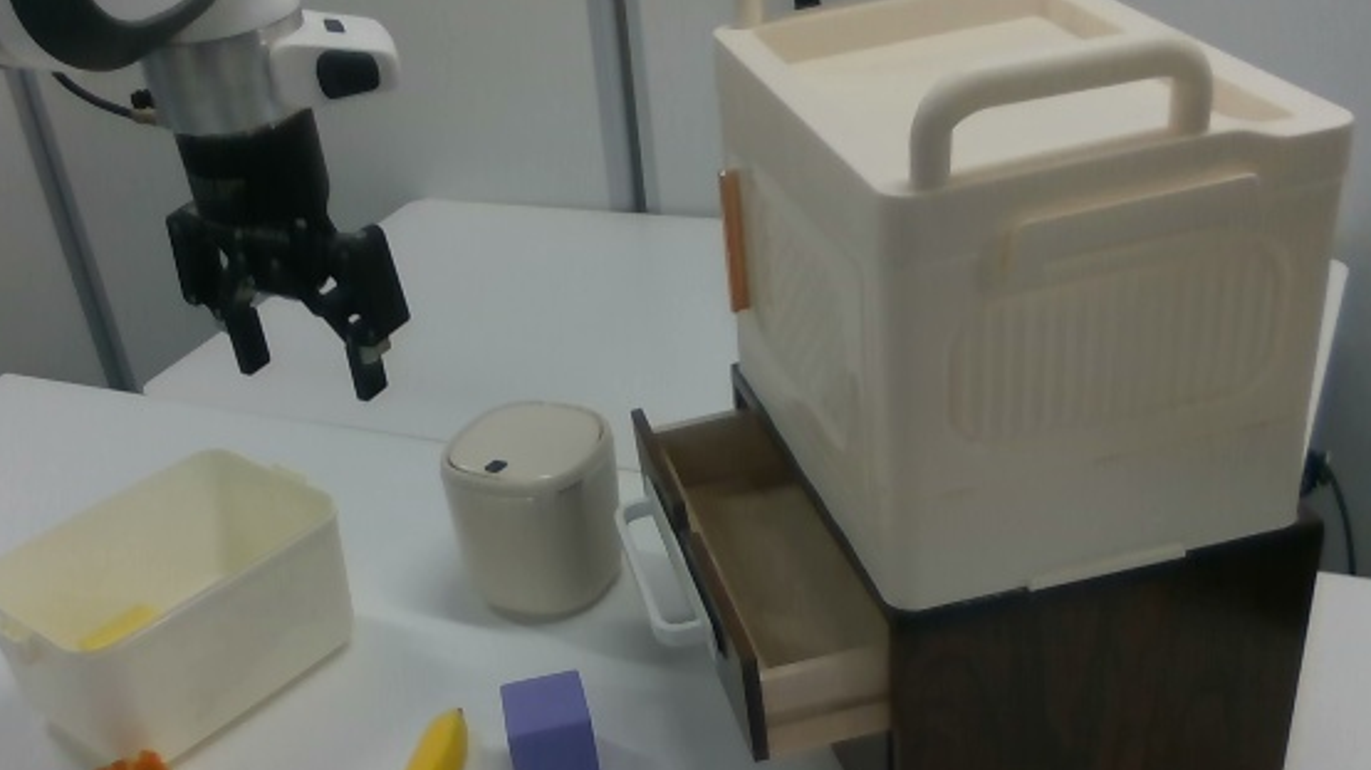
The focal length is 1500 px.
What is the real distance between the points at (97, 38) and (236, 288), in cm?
21.2
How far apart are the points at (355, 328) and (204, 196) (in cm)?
10.7
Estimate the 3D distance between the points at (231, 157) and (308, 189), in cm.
4.6
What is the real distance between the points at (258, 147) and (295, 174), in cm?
2.6
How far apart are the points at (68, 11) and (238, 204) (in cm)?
15.9
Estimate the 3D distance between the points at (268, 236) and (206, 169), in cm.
5.6
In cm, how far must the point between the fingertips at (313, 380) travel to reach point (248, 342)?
4.8
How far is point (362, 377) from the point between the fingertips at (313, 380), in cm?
5.3
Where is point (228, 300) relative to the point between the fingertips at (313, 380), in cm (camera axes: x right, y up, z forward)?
-4.4, 4.3, -2.8
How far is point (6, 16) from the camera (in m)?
0.660
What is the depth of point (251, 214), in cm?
80.5
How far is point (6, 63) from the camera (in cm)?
70.6
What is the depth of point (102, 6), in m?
0.663
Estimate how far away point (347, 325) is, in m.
0.846
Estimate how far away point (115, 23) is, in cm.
67.1
